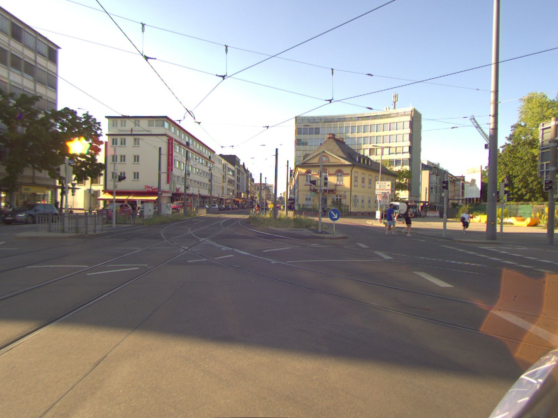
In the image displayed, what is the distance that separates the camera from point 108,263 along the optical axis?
27.5ft

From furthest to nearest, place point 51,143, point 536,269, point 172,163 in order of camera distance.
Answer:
point 172,163
point 51,143
point 536,269

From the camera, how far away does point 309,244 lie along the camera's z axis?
44.5ft

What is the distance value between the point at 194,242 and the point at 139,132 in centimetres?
5044

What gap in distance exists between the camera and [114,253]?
9892 mm

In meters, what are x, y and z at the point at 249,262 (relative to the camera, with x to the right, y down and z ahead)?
(-0.79, 1.35, 9.07)

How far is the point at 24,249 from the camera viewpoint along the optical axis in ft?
34.0

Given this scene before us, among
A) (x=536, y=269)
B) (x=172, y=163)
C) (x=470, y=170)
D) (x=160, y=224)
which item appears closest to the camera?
(x=536, y=269)

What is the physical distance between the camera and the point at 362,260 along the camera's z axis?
9953 millimetres

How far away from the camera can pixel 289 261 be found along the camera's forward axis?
9.48 m

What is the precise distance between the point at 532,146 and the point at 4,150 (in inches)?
2995

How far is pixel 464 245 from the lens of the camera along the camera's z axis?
14.8 metres

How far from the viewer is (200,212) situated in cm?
4370

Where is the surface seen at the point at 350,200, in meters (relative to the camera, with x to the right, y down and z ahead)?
(12.63, -1.49, 62.51)

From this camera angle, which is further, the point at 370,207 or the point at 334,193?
the point at 370,207

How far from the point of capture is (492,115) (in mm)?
20601

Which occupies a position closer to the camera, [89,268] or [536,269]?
[89,268]

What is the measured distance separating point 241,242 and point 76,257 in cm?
600

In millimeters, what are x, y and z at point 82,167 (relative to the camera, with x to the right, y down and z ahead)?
(-20865, -4245, 35375)

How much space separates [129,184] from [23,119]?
102 ft

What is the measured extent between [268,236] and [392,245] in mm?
5502

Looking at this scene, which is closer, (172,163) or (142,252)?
(142,252)

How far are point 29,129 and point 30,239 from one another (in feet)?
62.7
